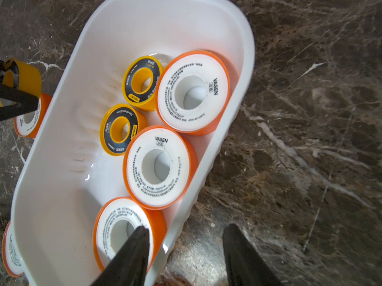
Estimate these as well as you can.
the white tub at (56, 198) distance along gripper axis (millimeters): 82
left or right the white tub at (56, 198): left
